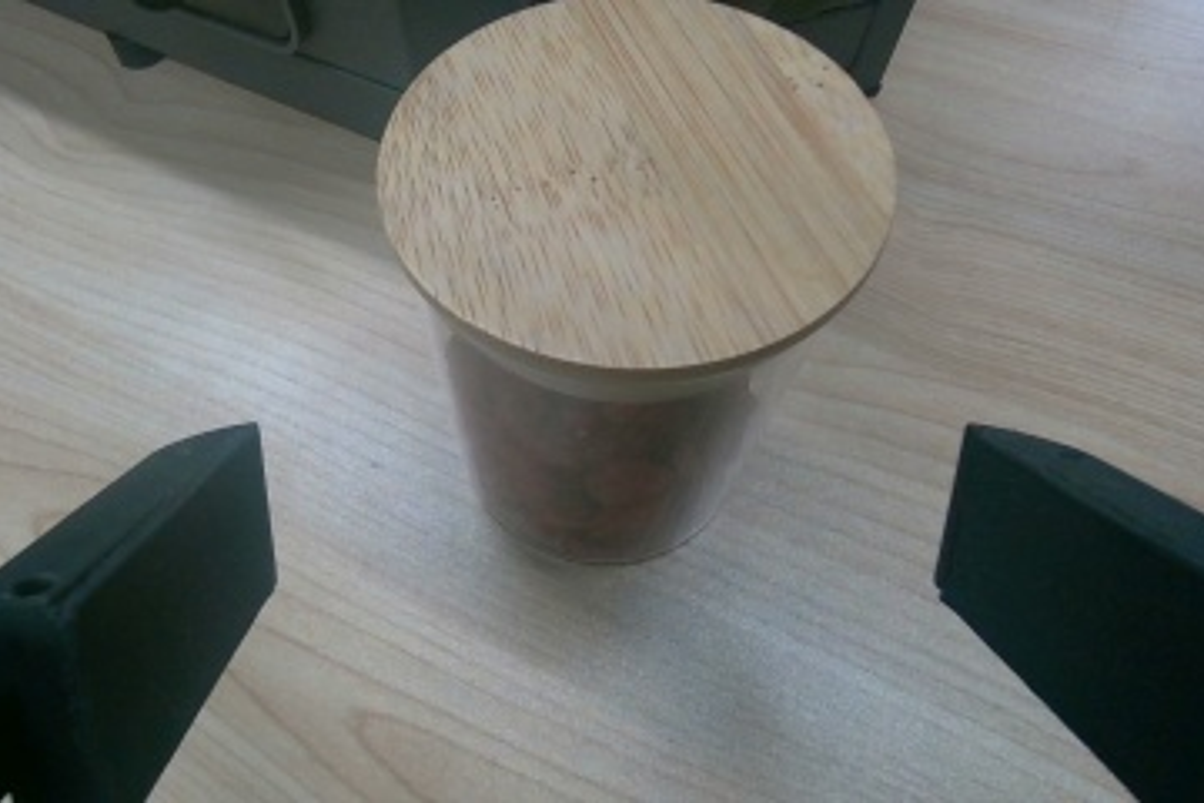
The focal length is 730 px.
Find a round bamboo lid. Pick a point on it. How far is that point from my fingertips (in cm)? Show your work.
Where the fingertips would meet: pixel (598, 443), depth ≈ 11.2 cm
Round bamboo lid: pixel (637, 172), depth ≈ 9.5 cm
Ahead = object depth - fingertip depth = 9.5 - 11.2 = -1.7 cm
Right of the fingertips ≈ 0.4 cm
Down from the fingertips ≈ -3.6 cm
Straight-line distance = √(ahead² + right² + down²) = √((-1.7)² + 0.4² + (-3.6)²) = 4.0 cm
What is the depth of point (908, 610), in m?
0.149
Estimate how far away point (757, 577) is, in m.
0.153
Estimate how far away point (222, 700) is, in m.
0.144
